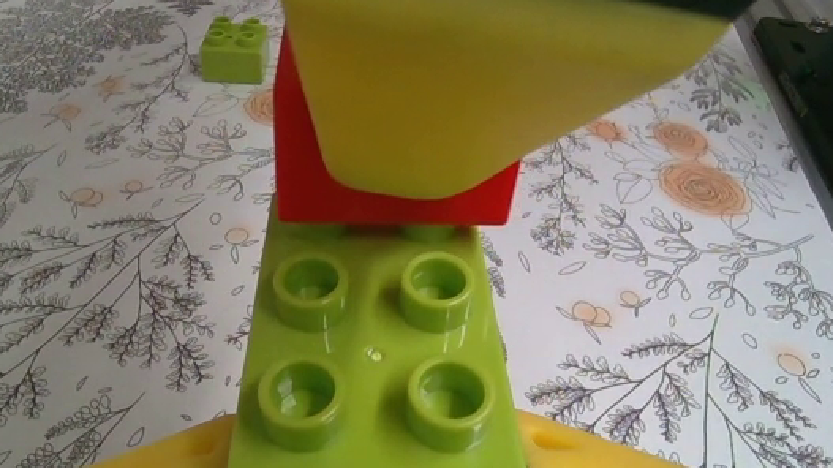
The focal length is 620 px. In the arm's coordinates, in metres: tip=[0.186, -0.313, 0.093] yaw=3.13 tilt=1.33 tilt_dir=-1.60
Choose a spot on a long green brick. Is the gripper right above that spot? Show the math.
Long green brick: at (378, 377)
Spot straight below the gripper: (371, 444)
Offset right in the picture ≈ 0.000 m
Offset up in the picture ≈ -0.007 m (measured parallel to the ground, though from here the point appears above the landing spot)
Picture right, in the arm's axes = (cos(yaw), sin(yaw)) = (cos(3.13), sin(3.13)) = (-1.000, 0.012)
Picture up, in the arm's axes = (-sin(yaw), cos(yaw)) = (-0.012, -1.000)
Move = offset right * picture right + offset up * picture up = 0.000 * (-1.000, 0.012) + (-0.007) * (-0.012, -1.000) = (0.000, 0.007) m
Target = tip + move = (0.186, -0.313) + (0.000, 0.007) = (0.186, -0.306) m
Distance to move = sqrt(0.000^2 + 0.007^2) = 0.007 m
Lined up (within 0.02 m)? 0.007 < 0.02, so yes
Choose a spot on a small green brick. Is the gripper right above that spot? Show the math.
Small green brick: at (234, 49)
Spot straight below the gripper: (371, 444)
Offset right in the picture ≈ -0.064 m
Offset up in the picture ≈ 0.247 m
Picture right, in the arm's axes = (cos(yaw), sin(yaw)) = (cos(3.13), sin(3.13)) = (-1.000, 0.012)
Picture up, in the arm's axes = (-sin(yaw), cos(yaw)) = (-0.012, -1.000)
Move = offset right * picture right + offset up * picture up = -0.064 * (-1.000, 0.012) + 0.247 * (-0.012, -1.000) = (0.061, -0.248) m
Target = tip + move = (0.186, -0.313) + (0.061, -0.248) = (0.247, -0.561) m
Distance to move = sqrt(0.061^2 + (-0.248)^2) = 0.255 m
Lined up (within 0.02 m)? 0.255 >= 0.02, so no
